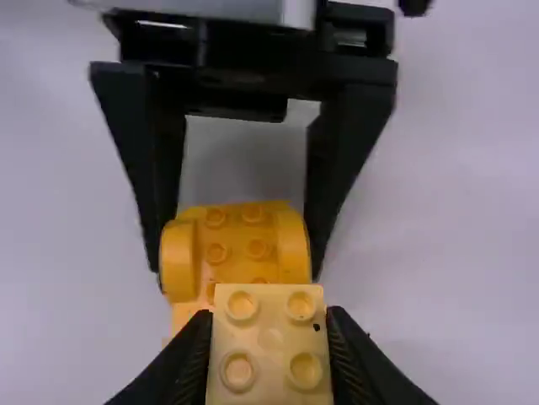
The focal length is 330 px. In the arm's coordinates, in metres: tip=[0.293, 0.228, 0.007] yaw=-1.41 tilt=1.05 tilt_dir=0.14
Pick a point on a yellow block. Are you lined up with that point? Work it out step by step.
Yellow block: pixel (268, 354)
Spot straight below the gripper: (272, 327)
Offset right in the picture ≈ -0.001 m
Offset up in the picture ≈ -0.008 m
Picture right, in the arm's axes = (cos(yaw), sin(yaw)) = (cos(-1.41), sin(-1.41)) = (0.160, -0.987)
Picture up, in the arm's axes = (-sin(yaw), cos(yaw)) = (0.987, 0.160)
Move = offset right × picture right + offset up × picture up = -0.001 × (0.160, -0.987) + (-0.008) × (0.987, 0.160) = (-0.008, 0.000) m
Goal = tip + move = (0.293, 0.228) + (-0.008, 0.000) = (0.285, 0.228) m
Distance to move = √((-0.008)² + 0.000²) = 0.008 m
Lined up (within 0.02 m)? 0.008 < 0.02, so yes
